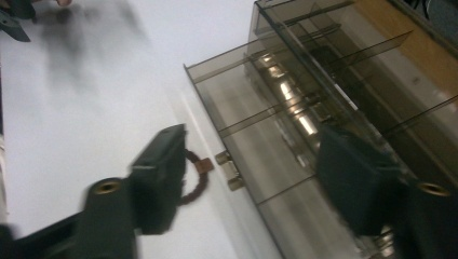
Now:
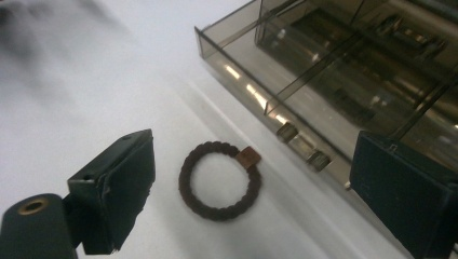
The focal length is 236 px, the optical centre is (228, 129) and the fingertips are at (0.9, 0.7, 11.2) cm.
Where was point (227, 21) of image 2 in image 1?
[209, 62]
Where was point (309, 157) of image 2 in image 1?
[231, 178]
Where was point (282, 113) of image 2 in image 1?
[226, 143]
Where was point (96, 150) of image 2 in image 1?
[104, 134]
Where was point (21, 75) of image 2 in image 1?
[68, 65]
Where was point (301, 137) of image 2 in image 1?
[230, 163]
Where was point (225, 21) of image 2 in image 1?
[207, 62]
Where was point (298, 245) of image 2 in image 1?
[216, 236]
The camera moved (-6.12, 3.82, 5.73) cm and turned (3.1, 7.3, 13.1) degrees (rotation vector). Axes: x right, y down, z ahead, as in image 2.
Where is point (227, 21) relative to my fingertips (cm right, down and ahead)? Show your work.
In image 1: (209, 62)
Lens distortion: small
With the camera's turn undone = (209, 62) rotated by (-3.1, -7.3, -13.1) degrees = (165, 84)
Disparity in y = 84 - 21 = 63 px
Pixels from centre = 84 - 129 = -45 px
Depth = (focal length * move down - pixels from centre * move ahead) / disparity = (236 * 3.82 - (-45) * 5.73) / 63 = (901.52 - (-257.85)) / 63 = 1159.37 / 63 = 18.4 cm
Right of the camera = (x - centre x) * depth / focal length = (227 - 228) * 18.4 / 236 = -0.1 cm
Down from the camera = (y - centre y) * depth / focal length = (21 - 129) * 18.4 / 236 = -8.4 cm
Offset = (right, down, depth) - fingertips = (-0.1, -8.4, 18.4) - (0.9, 0.7, 11.2) = (-1.0, -9.1, 7.2) cm
Is that point where the fingertips would close? no
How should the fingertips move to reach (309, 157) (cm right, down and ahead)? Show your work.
In image 1: (231, 178)
Lens distortion: small
With the camera's turn undone = (231, 178) rotated by (-3.1, -7.3, -13.1) degrees = (214, 193)
Disparity in x = 214 - 309 = -95 px
Pixels from centre = 214 - 228 = -14 px
Depth = (focal length * move right - pixels from centre * move ahead) / disparity = (236 * (-6.12) - (-14) * 5.73) / (-95) = (-1444.32 - (-80.22)) / (-95) = -1364.1 / (-95) = 14.4 cm
Right of the camera = (x - centre x) * depth / focal length = (309 - 228) * 14.4 / 236 = 4.9 cm
Down from the camera = (y - centre y) * depth / focal length = (157 - 129) * 14.4 / 236 = 1.7 cm
Offset = (right, down, depth) - fingertips = (4.9, 1.7, 14.4) - (0.9, 0.7, 11.2) = (4.0, 1.0, 3.2) cm
Is that point where the fingertips would close? no
